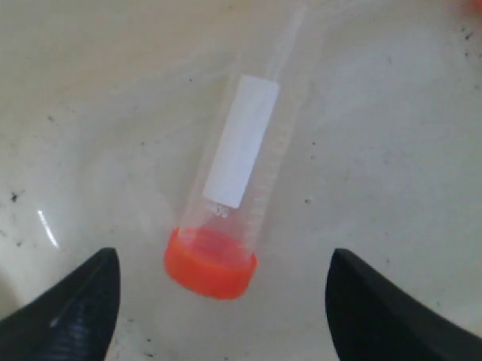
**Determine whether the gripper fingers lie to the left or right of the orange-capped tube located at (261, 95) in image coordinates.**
left

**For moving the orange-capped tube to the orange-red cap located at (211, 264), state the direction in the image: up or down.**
down

